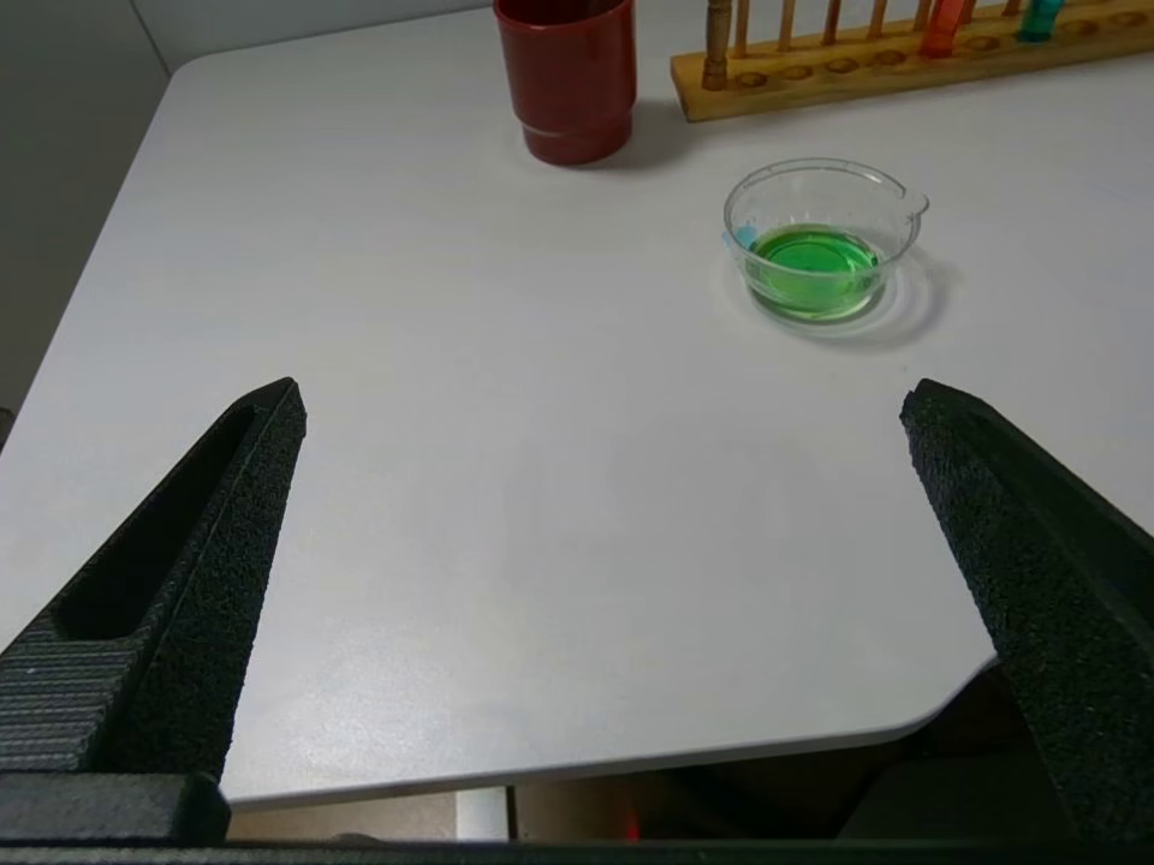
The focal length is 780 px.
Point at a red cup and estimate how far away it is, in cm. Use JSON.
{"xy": [566, 37], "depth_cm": 42.3}
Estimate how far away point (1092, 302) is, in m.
0.365
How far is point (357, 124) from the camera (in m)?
0.561
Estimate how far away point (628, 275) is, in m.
0.423
